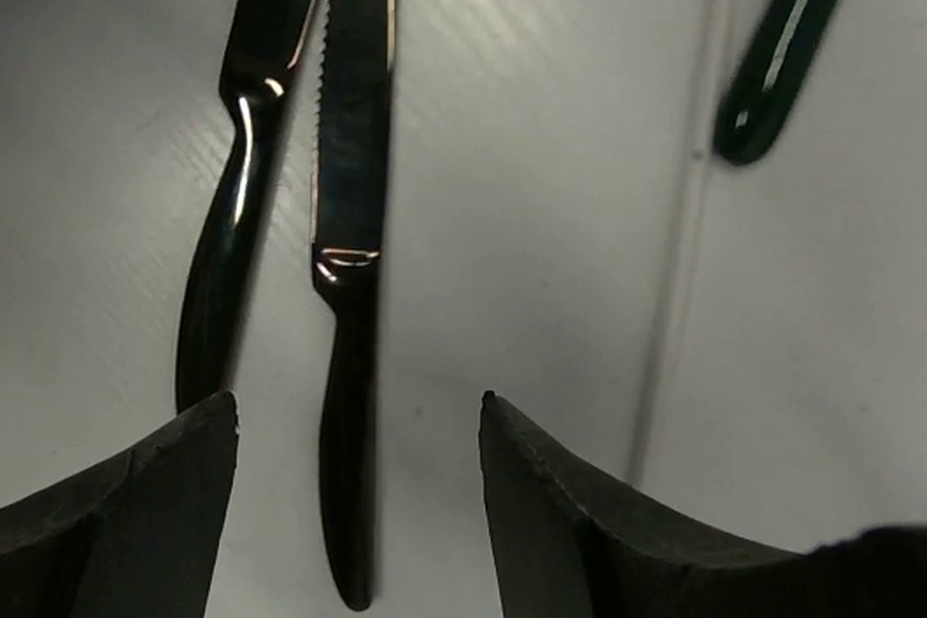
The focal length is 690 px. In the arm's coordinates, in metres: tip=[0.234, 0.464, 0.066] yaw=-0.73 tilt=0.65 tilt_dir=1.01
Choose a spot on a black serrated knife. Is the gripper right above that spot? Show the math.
Black serrated knife: pixel (353, 140)
Spot straight below the gripper: (383, 353)
Error right in the picture ≈ -0.007 m
Error up in the picture ≈ 0.058 m
Picture right, in the arm's axes = (cos(yaw), sin(yaw)) = (cos(-0.73), sin(-0.73)) = (0.745, -0.667)
Picture up, in the arm's axes = (-sin(yaw), cos(yaw)) = (0.667, 0.745)
Move = error right · picture right + error up · picture up = -0.007 · (0.745, -0.667) + 0.058 · (0.667, 0.745) = (0.033, 0.048) m
Goal = tip + move = (0.234, 0.464) + (0.033, 0.048) = (0.267, 0.512) m
Length of the move = √(0.033² + 0.048²) = 0.058 m
Lined up (within 0.02 m)? 0.058 ≥ 0.02, so no
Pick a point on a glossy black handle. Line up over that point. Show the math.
Glossy black handle: pixel (773, 70)
Spot straight below the gripper: (383, 353)
Error right in the picture ≈ 0.090 m
Error up in the picture ≈ 0.073 m
Picture right, in the arm's axes = (cos(yaw), sin(yaw)) = (cos(-0.73), sin(-0.73)) = (0.745, -0.667)
Picture up, in the arm's axes = (-sin(yaw), cos(yaw)) = (0.667, 0.745)
Move = error right · picture right + error up · picture up = 0.090 · (0.745, -0.667) + 0.073 · (0.667, 0.745) = (0.116, -0.006) m
Goal = tip + move = (0.234, 0.464) + (0.116, -0.006) = (0.350, 0.458) m
Length of the move = √(0.116² + (-0.006)²) = 0.116 m
Lined up before moving (within 0.02 m)? 0.116 ≥ 0.02, so no
